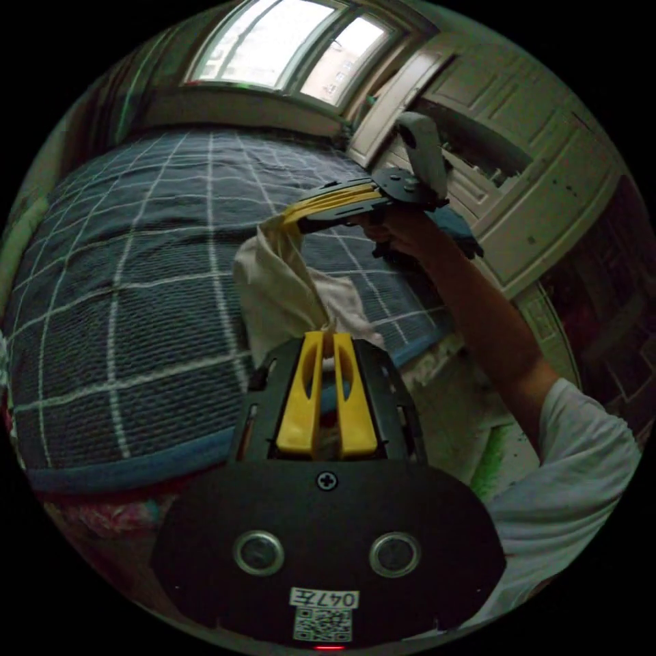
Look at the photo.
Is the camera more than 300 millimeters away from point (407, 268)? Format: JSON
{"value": true}
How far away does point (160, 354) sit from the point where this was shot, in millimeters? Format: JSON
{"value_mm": 215}
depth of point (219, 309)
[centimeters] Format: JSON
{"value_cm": 30.0}
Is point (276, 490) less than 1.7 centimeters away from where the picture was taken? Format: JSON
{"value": false}
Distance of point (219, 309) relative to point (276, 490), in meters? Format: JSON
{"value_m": 0.326}
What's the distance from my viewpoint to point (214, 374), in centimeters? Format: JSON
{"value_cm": 24.6}
